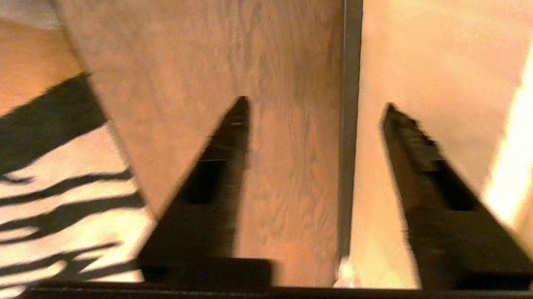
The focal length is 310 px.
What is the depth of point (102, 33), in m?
0.453
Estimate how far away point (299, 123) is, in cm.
58.3
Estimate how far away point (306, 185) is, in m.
0.661
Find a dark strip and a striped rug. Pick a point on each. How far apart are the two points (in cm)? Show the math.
Dark strip: pixel (61, 115), depth ≈ 49.7 cm
Striped rug: pixel (70, 220), depth ≈ 59.4 cm
Gap in the image plane ≈ 20.6 cm
Depth gap = 59.4 − 49.7 = 9.7 cm
Straight-line distance = √(gap in the image plane² + depth gap²) = √(20.6² + 9.7²) = 22.8 cm
